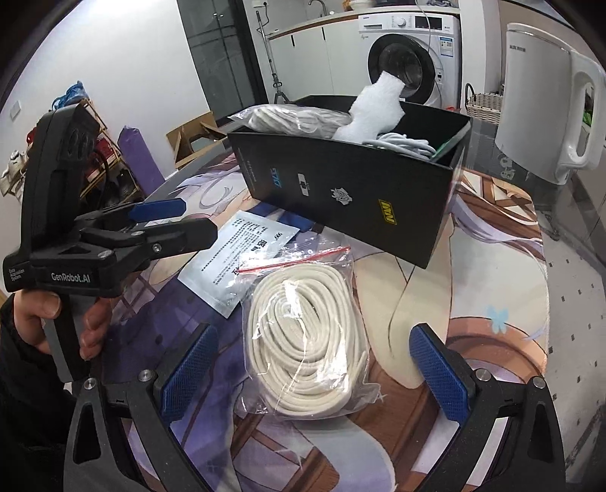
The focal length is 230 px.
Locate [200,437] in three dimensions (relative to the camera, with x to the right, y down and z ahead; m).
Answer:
(-0.066, 0.101, 0.093)

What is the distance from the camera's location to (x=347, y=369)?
9.6cm

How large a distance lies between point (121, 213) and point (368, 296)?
21.4cm

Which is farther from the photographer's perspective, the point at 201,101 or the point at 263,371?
the point at 201,101

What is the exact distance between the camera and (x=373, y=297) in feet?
0.45

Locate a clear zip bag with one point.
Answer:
[307, 341]

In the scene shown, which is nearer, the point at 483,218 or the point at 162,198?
the point at 483,218

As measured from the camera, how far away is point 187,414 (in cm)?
10.2

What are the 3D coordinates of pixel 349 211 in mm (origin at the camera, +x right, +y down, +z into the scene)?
(23, -33, 149)

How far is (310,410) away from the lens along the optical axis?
0.09m

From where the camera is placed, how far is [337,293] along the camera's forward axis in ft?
0.40

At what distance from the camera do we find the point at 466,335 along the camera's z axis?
0.354 ft

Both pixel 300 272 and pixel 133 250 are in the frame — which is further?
pixel 300 272

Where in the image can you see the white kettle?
(545, 102)

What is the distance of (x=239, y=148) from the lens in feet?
0.57

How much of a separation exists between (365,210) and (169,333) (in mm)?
161

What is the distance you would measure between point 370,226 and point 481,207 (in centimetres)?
12.1

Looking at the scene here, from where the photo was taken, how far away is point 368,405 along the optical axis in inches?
3.83

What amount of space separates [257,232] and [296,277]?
66 millimetres
